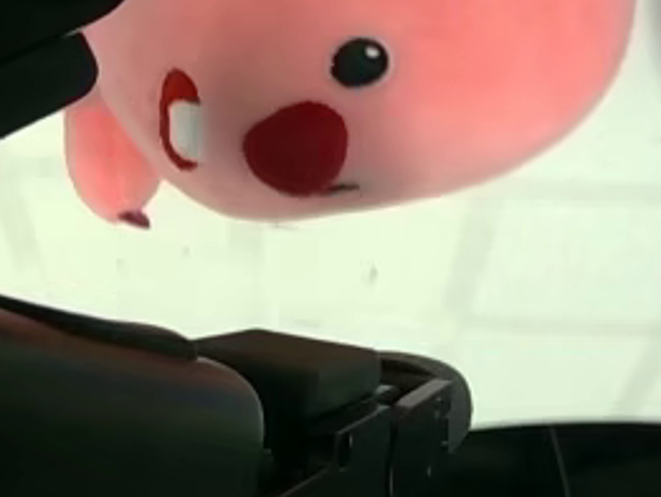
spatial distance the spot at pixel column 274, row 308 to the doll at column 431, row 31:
266 millimetres
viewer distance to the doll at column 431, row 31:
167 millimetres
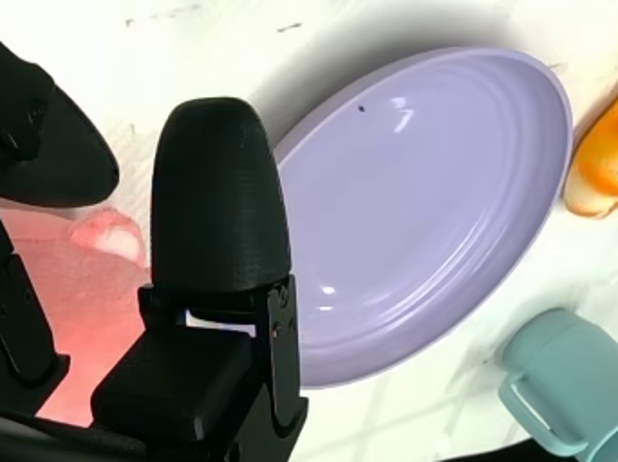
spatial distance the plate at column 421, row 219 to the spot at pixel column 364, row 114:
87 millimetres
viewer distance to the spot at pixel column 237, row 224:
122 millimetres
